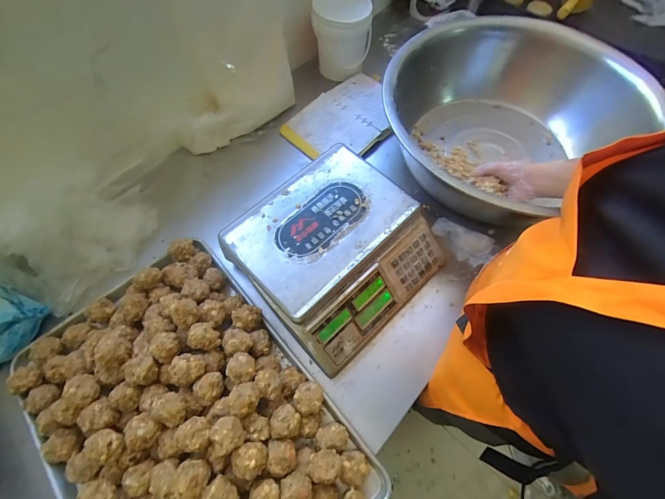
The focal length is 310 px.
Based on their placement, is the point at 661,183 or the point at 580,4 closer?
the point at 661,183

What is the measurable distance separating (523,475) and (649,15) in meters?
1.261

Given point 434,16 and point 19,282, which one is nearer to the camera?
point 19,282

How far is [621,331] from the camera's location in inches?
7.41

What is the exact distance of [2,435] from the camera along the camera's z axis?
57.9 centimetres

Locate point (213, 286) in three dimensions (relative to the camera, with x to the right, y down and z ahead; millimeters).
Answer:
(-232, 72, 614)

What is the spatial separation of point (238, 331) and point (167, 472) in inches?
8.38

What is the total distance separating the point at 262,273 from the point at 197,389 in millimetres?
203

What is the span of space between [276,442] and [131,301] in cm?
35.2

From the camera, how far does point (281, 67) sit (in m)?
0.763

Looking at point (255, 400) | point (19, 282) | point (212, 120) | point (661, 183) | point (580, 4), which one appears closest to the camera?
point (661, 183)

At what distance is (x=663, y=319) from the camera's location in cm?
17.1

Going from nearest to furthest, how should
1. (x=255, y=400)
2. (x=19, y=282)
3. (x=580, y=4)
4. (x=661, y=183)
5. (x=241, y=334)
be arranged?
(x=661, y=183) → (x=255, y=400) → (x=241, y=334) → (x=19, y=282) → (x=580, y=4)

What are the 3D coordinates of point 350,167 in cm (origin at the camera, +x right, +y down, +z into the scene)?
(3.6, -16.3, 62.6)

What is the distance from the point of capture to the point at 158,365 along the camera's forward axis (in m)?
0.504

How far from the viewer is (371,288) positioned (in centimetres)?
56.3

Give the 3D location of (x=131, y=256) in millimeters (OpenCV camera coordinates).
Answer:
(-433, 16, 678)

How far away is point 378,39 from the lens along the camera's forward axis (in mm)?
960

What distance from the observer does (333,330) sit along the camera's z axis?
53.8 centimetres

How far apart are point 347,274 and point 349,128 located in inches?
17.38

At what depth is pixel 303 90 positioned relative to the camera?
112.6cm

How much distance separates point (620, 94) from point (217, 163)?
897mm
